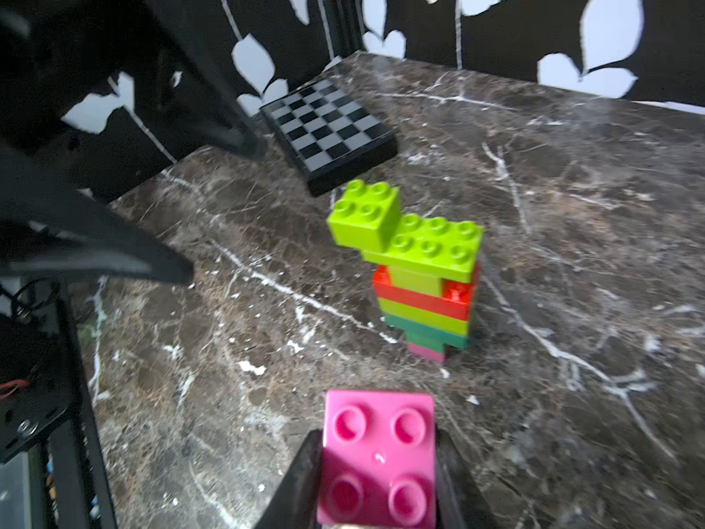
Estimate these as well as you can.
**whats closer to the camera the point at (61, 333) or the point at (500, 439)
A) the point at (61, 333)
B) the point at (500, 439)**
B

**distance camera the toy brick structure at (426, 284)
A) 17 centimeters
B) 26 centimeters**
A

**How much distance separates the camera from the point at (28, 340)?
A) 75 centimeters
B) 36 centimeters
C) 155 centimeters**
B

